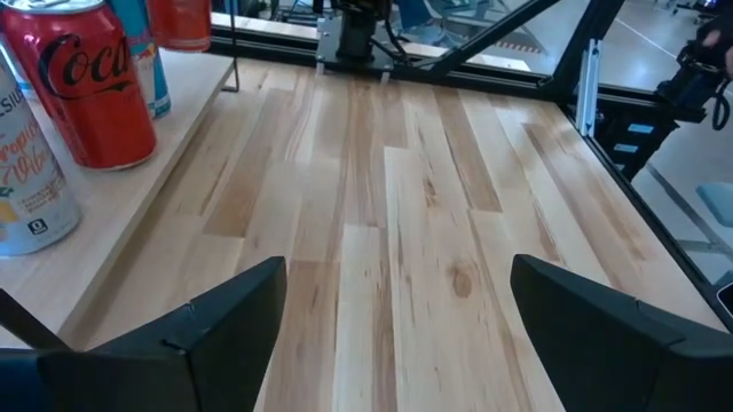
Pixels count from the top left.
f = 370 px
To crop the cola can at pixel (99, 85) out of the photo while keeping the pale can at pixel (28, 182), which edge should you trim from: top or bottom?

Top

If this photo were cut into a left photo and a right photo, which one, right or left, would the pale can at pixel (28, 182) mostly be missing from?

Right

